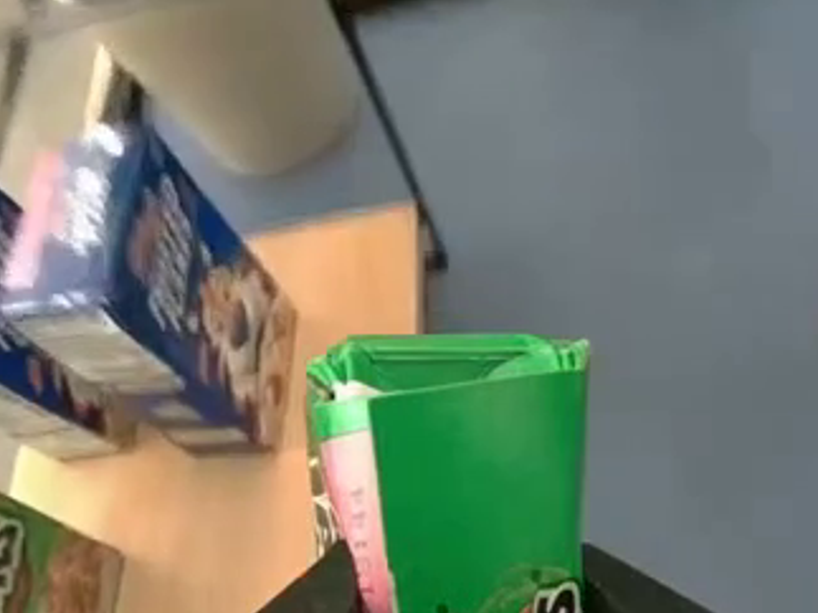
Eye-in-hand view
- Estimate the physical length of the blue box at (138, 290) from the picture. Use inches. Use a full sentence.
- In real life, the blue box at (138, 290) is about 5.1 in long.
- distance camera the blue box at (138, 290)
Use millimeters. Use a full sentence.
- The blue box at (138, 290) lies at roughly 259 mm from the camera.
